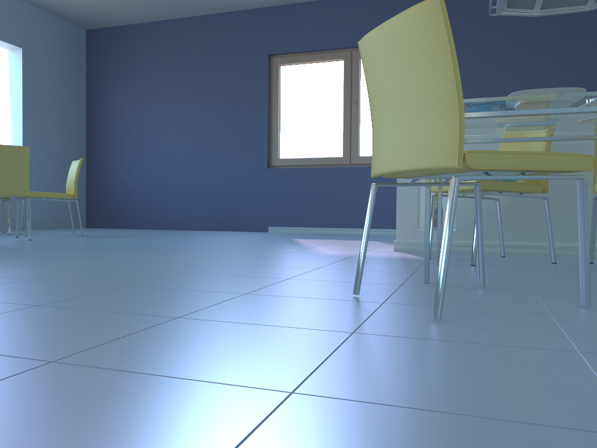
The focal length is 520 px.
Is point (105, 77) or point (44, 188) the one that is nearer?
point (44, 188)

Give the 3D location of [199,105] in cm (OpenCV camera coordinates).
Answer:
(-115, -138, 603)

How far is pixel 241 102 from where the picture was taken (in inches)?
231

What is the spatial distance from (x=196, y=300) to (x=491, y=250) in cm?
212

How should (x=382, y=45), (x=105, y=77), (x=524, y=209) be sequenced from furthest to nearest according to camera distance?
(x=105, y=77) → (x=524, y=209) → (x=382, y=45)

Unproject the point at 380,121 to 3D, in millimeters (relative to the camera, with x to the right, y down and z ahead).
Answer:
(218, -274, 1375)

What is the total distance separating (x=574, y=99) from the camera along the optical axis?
5.10 ft

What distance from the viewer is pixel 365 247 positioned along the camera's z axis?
1425 millimetres

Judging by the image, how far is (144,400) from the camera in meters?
0.63

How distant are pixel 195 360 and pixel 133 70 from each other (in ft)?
20.3

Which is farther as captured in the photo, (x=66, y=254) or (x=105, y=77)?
(x=105, y=77)

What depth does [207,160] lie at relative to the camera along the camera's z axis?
6.01m

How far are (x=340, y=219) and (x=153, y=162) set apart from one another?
2.42 metres

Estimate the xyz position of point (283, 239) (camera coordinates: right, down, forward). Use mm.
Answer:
(-125, 130, 4340)

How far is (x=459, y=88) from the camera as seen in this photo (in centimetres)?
112

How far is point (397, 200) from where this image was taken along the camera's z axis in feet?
10.3

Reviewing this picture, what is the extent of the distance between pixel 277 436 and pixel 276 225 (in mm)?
5218

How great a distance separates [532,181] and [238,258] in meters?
1.47

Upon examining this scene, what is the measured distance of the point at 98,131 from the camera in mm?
6492

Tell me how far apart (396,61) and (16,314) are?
1049 mm

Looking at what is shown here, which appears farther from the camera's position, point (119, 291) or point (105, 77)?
point (105, 77)

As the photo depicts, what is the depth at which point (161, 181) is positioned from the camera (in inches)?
245

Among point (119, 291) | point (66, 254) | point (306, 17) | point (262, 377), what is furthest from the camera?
point (306, 17)
